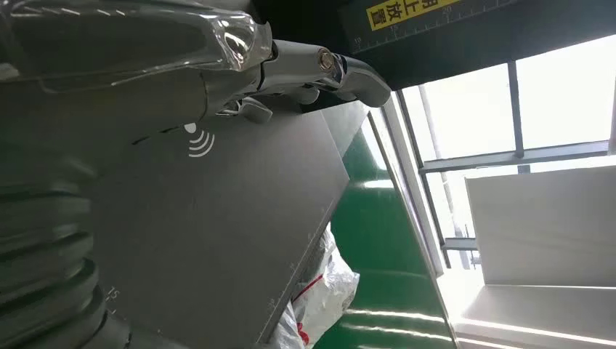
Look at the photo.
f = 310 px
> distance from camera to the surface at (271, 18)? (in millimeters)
330
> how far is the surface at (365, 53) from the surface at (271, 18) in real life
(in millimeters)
108
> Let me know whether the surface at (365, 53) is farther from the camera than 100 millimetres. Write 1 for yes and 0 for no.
1
